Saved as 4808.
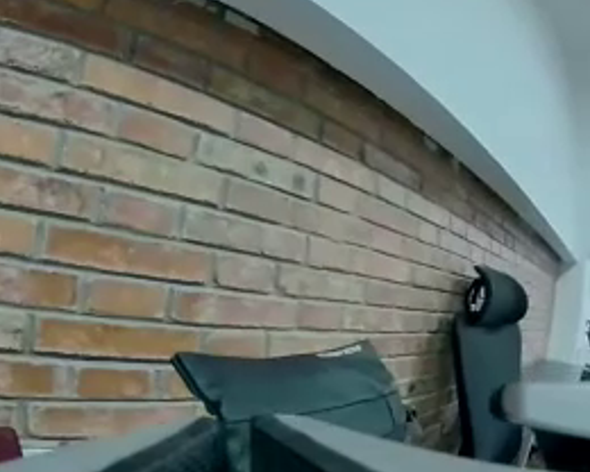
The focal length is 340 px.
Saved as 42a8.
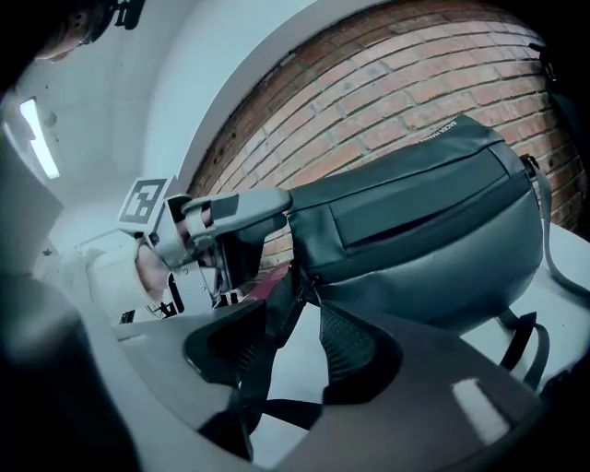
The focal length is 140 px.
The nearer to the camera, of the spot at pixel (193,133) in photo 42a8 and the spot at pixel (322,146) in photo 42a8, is the spot at pixel (322,146) in photo 42a8.
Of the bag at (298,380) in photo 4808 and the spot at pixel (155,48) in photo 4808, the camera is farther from the spot at pixel (155,48) in photo 4808.
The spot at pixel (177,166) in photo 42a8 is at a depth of 57 cm.
